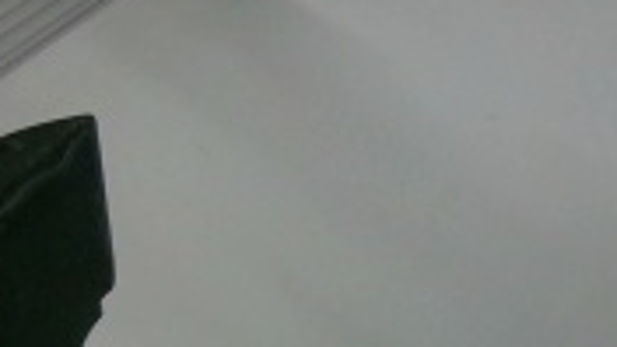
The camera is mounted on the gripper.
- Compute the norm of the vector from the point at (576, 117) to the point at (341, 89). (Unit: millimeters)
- 75 mm
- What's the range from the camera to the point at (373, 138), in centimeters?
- 23 cm
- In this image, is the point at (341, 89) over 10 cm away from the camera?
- yes
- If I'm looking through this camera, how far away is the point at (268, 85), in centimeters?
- 25 cm
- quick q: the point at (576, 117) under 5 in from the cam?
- no
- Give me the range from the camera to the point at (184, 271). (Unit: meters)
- 0.22 m
